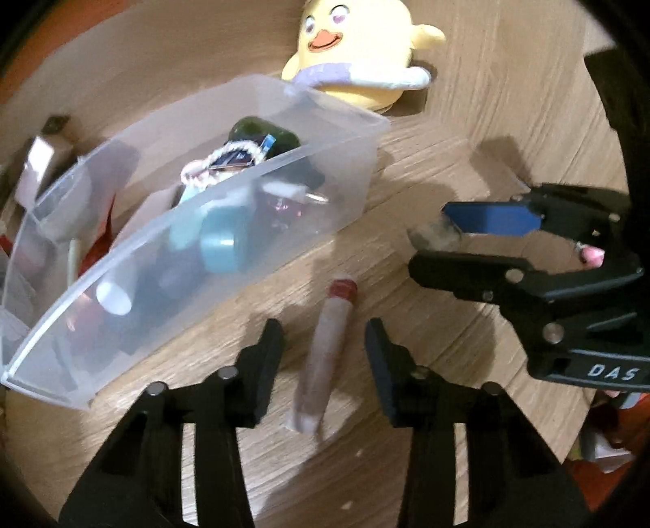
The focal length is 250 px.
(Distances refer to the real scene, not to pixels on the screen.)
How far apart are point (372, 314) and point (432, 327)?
0.04 m

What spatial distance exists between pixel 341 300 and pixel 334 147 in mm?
75

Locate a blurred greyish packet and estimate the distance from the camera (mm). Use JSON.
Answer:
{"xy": [436, 238], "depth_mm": 121}

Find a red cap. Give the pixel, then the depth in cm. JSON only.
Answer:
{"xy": [343, 290], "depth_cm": 13.3}

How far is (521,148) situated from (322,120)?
0.23 m

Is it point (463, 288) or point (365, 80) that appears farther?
point (365, 80)

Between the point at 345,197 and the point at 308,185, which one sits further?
the point at 345,197

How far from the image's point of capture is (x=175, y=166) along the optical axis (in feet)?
0.64

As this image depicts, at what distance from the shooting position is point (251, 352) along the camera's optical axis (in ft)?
0.29

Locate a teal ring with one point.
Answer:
(220, 246)

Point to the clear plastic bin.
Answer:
(284,210)

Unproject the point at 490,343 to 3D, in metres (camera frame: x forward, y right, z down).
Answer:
(0.121, 0.100, 0.049)

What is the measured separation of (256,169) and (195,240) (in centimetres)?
3.7

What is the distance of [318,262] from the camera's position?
15.4cm

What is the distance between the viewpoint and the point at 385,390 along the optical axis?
76mm

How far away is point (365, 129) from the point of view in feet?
0.35

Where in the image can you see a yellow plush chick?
[356,43]

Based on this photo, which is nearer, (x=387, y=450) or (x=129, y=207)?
(x=387, y=450)

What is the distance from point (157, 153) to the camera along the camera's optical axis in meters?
0.17

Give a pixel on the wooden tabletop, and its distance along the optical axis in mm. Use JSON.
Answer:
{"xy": [427, 169], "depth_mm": 210}

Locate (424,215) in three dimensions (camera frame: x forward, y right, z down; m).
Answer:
(0.177, 0.076, -0.036)

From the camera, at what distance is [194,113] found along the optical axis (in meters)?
0.17

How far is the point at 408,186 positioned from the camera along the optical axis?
0.642ft
